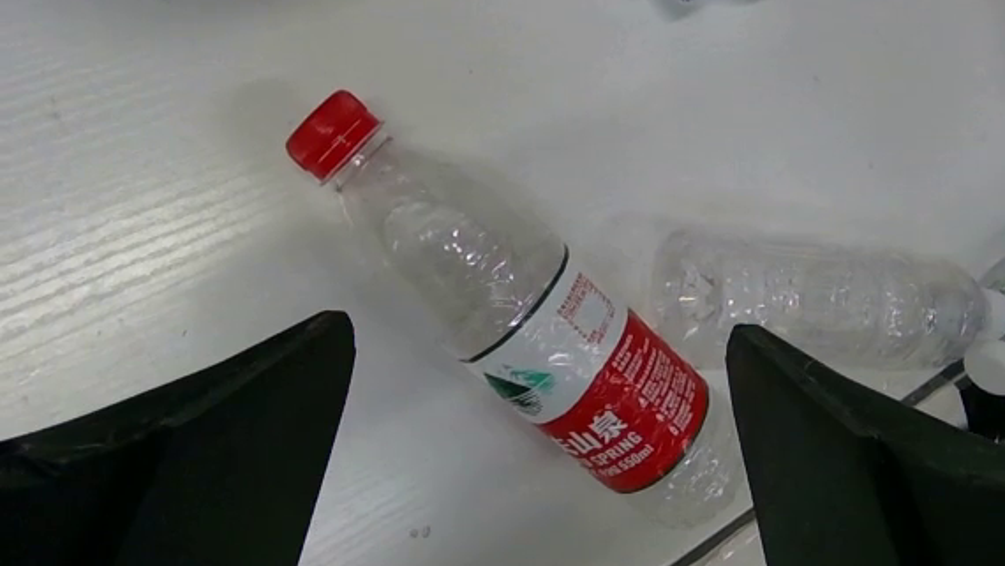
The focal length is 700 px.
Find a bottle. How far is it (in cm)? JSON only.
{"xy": [558, 346], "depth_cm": 25.0}
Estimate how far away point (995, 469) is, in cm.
6.9
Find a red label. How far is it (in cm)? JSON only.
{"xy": [637, 420], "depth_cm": 26.3}
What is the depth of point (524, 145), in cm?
31.2
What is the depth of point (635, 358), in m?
0.264
